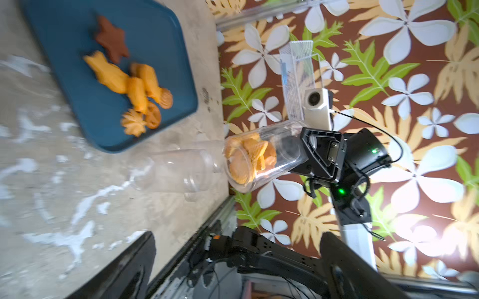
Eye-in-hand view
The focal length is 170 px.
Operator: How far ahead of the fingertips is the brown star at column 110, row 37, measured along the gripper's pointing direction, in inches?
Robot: 8.4 inches.
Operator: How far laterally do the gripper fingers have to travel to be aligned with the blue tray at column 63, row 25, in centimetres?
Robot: Left: 20.8 centimetres.
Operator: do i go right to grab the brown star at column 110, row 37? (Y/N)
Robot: N.
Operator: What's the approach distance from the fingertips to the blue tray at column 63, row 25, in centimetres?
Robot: 17.8 centimetres.
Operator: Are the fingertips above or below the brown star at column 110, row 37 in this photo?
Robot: Below.
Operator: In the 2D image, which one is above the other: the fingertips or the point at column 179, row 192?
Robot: The point at column 179, row 192.
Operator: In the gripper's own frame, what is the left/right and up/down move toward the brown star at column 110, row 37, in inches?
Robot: Left: 7.1 inches, up: 4.4 inches.
